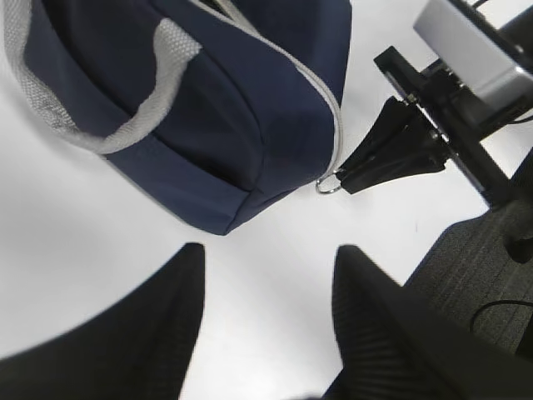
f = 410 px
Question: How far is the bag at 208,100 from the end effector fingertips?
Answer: 10.7 cm

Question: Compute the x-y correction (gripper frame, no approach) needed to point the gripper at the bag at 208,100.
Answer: 3.0 cm to the left and 4.1 cm up

